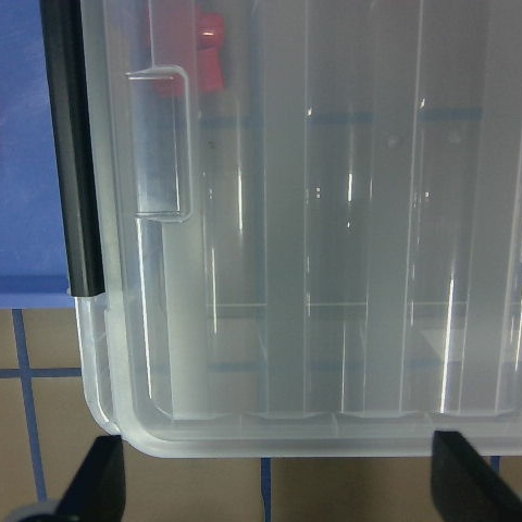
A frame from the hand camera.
Prompt: How far back from the lens is the black strip near x=72, y=163? I need it in centimetres.
Response: 27.5

Prompt: Relative to where the hand is now, is the black strip near x=72, y=163 left or right?
Response: left

Prompt: How much higher or lower than the tool line is the black strip near x=72, y=163, as seen by the wrist camera? I need it in centimetres. Use signs: + is up.
Response: 9.8

